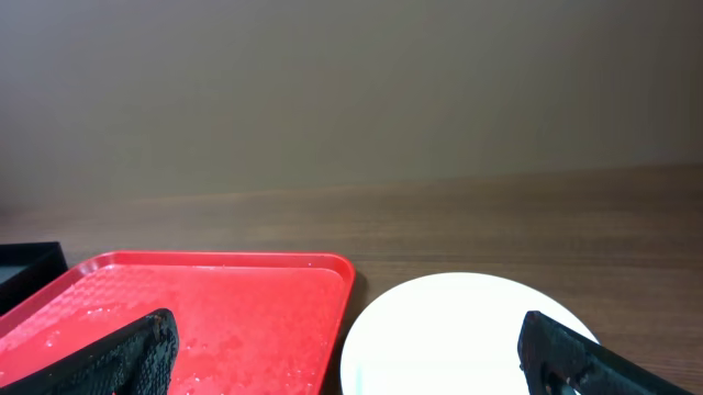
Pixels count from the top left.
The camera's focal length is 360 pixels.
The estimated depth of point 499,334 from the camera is 29.5 centimetres.
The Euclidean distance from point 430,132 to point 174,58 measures 45.4 centimetres.
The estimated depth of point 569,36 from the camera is 49.3 centimetres.
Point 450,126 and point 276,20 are 32.3 centimetres apart.
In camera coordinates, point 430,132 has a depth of 58.5 centimetres.
